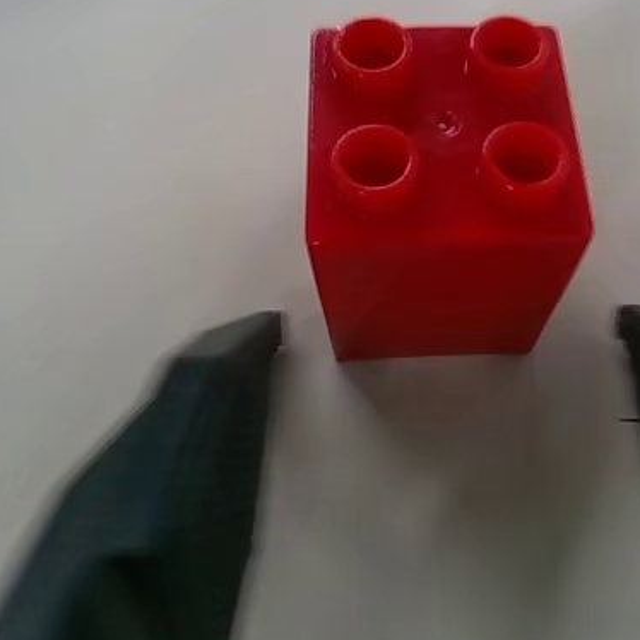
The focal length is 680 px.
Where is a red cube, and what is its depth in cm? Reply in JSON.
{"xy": [449, 207], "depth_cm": 8.3}
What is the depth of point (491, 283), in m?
0.09
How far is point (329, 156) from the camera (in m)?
0.09
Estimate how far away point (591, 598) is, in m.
0.09
